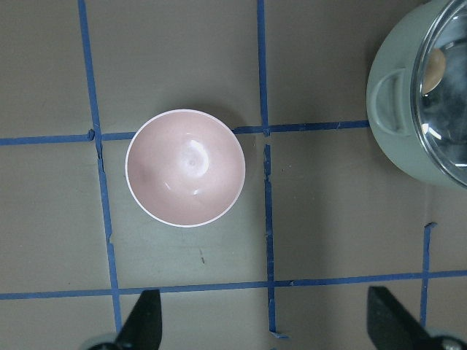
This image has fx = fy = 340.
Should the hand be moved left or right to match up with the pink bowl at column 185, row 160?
left

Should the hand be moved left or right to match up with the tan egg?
right

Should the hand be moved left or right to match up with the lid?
right

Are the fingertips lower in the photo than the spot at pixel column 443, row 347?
no

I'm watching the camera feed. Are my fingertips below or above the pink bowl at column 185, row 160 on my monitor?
below

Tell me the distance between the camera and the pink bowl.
about 18.9 in

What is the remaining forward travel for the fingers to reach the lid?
about 11.5 in

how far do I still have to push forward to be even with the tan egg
about 9.9 in

